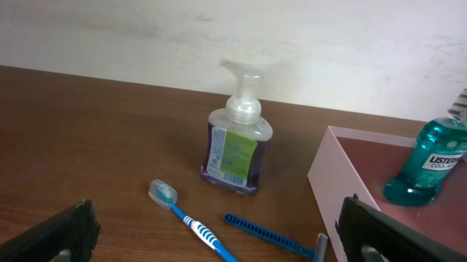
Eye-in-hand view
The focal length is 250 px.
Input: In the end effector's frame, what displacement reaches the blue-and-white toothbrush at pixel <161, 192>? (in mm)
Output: 71 mm to the left, 139 mm down and 169 mm forward
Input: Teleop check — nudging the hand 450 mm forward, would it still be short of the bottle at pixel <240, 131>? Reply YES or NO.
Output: NO
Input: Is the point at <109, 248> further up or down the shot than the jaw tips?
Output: down
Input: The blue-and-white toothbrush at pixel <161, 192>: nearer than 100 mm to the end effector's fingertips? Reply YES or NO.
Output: NO
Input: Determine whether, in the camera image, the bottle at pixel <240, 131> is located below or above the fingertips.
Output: above
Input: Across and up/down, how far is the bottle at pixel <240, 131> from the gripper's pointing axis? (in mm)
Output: 24 mm to the right and 68 mm down
